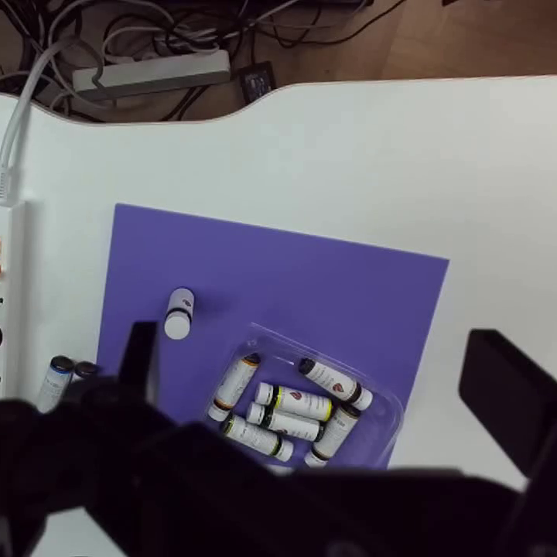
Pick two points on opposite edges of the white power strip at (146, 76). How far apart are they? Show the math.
Actual size ≈ 35.6 cm
Endpoints: (74, 86), (230, 65)
Size in pixels = √((230 - 74)² + (86 - 65)²) = 157 px
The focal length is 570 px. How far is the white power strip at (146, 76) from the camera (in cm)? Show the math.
Distance from the camera = focal length · actual size / size in pixels = 570 · 35.6 / 157 = 129.2 cm
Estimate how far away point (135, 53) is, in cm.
132.8
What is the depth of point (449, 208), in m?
0.534
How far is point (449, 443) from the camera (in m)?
0.610
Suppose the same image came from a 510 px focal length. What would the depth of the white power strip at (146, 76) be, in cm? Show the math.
Distance from the camera = focal length · actual size / size in pixels = 510 · 35.6 / 157 = 115.6 cm
